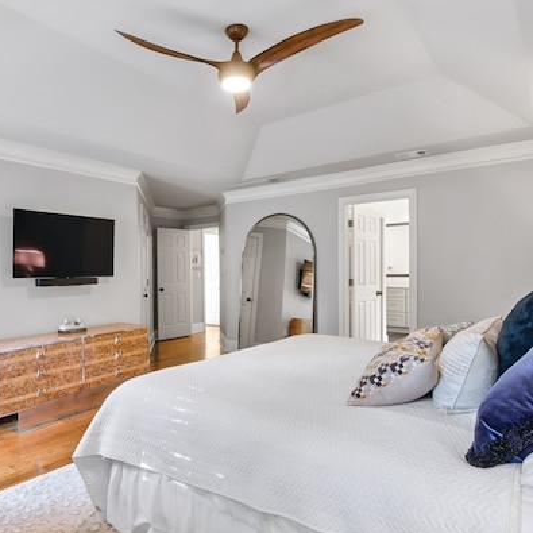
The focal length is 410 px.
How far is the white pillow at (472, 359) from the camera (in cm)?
147.8
